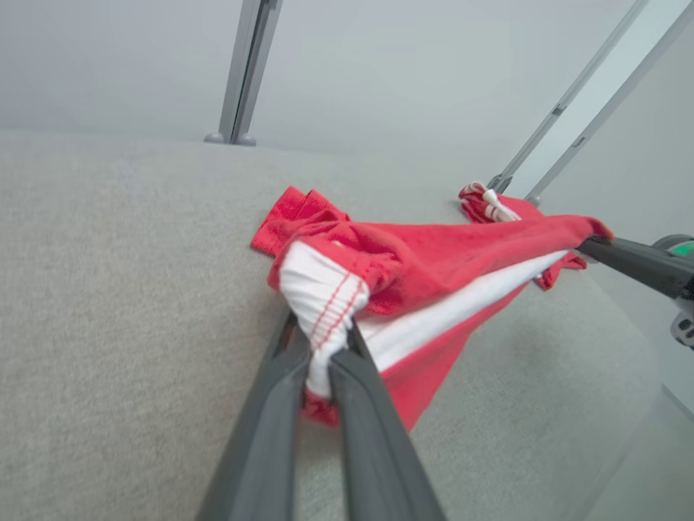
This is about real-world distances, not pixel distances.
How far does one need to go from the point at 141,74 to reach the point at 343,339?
2.238ft

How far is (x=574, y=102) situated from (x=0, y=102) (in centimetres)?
150.1

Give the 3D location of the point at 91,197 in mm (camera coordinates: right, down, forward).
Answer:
(-206, -51, 271)

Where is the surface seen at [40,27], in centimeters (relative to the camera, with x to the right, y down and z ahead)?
(-43.1, -33.0, 46.3)

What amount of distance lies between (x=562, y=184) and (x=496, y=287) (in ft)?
4.215

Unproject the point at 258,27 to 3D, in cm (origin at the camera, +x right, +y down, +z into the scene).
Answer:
(-15.8, -41.5, 62.9)

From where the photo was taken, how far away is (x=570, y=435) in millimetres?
320

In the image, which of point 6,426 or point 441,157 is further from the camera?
point 441,157

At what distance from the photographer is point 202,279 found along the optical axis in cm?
25.4

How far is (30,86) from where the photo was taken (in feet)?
1.642

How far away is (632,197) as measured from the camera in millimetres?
1072

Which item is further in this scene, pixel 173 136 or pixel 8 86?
pixel 173 136

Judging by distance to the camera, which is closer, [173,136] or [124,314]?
[124,314]

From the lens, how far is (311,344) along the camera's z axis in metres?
0.081

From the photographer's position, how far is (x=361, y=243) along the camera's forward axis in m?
0.117

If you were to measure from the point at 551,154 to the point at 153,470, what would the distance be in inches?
57.05

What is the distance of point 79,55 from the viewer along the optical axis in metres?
0.509

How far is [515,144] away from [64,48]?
49.69 inches

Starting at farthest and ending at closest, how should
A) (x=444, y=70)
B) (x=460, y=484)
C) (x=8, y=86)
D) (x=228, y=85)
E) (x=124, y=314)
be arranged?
(x=444, y=70)
(x=228, y=85)
(x=8, y=86)
(x=460, y=484)
(x=124, y=314)

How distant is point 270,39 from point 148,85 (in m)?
0.231

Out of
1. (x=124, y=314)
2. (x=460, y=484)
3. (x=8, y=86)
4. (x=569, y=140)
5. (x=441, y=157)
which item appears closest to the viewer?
(x=124, y=314)

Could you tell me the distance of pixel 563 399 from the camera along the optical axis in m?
0.347

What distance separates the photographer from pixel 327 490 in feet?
0.641
